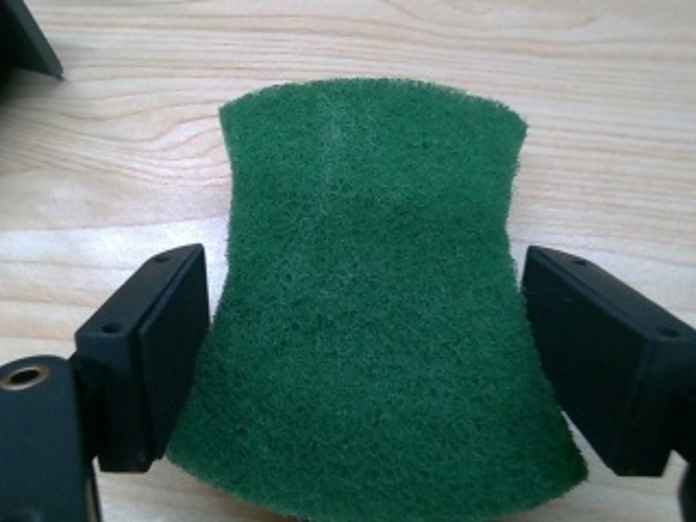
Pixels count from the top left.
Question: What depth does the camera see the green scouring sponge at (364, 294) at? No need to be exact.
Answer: From the viewpoint of this photo, the green scouring sponge at (364, 294) is 8 cm away.

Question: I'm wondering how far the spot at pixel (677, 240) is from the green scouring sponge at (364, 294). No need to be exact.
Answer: Straight-line distance, the green scouring sponge at (364, 294) to the spot at pixel (677, 240): 10 cm.

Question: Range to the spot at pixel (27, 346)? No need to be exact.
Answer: In camera coordinates, the spot at pixel (27, 346) has a depth of 12 cm.

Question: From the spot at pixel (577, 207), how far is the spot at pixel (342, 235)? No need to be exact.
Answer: The distance of the spot at pixel (577, 207) from the spot at pixel (342, 235) is about 9 cm.

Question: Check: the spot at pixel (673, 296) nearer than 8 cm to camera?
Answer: No

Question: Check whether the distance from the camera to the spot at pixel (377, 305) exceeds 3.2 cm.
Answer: Yes

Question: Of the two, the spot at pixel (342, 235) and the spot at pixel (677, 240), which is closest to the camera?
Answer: Measured from the camera, the closer of the spot at pixel (342, 235) and the spot at pixel (677, 240) is the spot at pixel (342, 235).

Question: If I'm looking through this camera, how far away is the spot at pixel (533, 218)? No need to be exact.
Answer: Relative to the camera, the spot at pixel (533, 218) sits at a depth of 13 cm.

